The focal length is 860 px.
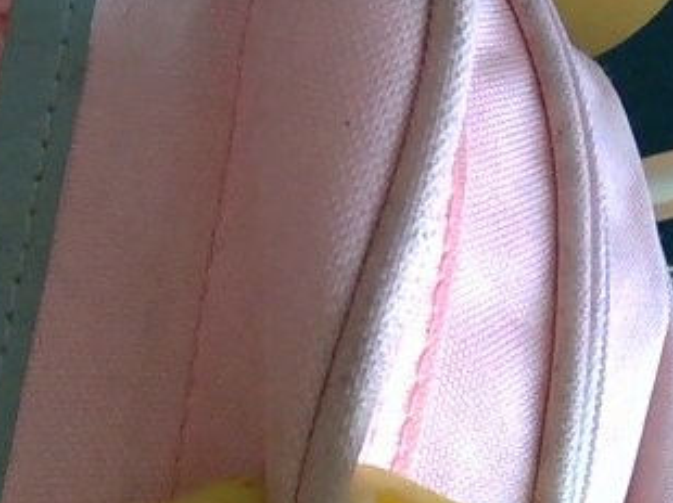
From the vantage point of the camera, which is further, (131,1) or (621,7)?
(621,7)

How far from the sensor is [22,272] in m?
0.095

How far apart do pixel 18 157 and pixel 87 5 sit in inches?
0.78

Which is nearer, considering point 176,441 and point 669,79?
point 176,441

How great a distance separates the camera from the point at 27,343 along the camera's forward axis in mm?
95

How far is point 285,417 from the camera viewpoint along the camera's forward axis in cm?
8.5

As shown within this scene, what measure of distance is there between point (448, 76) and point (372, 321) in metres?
0.026

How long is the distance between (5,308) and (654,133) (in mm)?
496

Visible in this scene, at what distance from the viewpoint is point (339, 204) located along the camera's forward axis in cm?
8.6

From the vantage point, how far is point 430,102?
3.46 inches

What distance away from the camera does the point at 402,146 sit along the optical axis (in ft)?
0.287

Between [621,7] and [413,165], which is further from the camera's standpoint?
[621,7]

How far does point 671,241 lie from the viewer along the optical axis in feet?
1.810

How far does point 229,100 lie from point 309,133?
1.7 cm

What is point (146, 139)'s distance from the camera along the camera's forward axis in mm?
100

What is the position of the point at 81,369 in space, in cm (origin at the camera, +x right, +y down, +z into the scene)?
(-2.9, 1.3, 9.6)

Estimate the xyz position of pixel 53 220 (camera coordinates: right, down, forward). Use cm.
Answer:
(-3.2, -0.4, 9.6)

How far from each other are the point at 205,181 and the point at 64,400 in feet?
0.098

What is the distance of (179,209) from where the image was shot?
0.101 metres

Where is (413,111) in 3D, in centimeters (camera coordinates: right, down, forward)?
(0.8, -1.4, 8.8)
